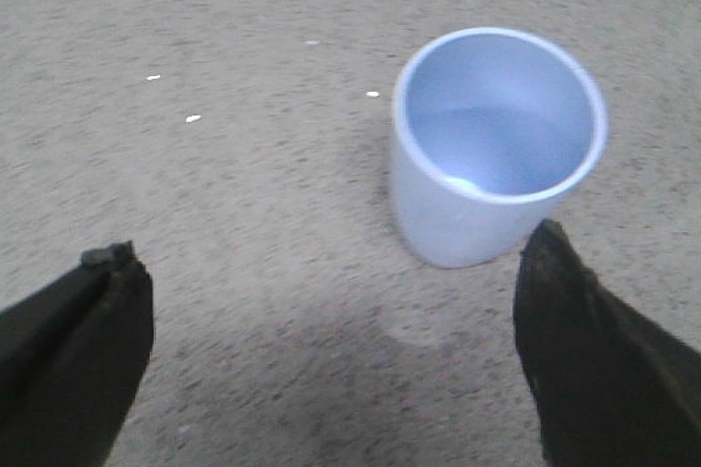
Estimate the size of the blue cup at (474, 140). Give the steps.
True span ≈ 10.0 cm
Edge pixels: (397, 218), (564, 51)
Span in pixels = √((564 - 397)² + (218 - 51)²) = 236 px
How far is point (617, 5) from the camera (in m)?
0.41
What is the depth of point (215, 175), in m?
0.35
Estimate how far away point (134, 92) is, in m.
0.37
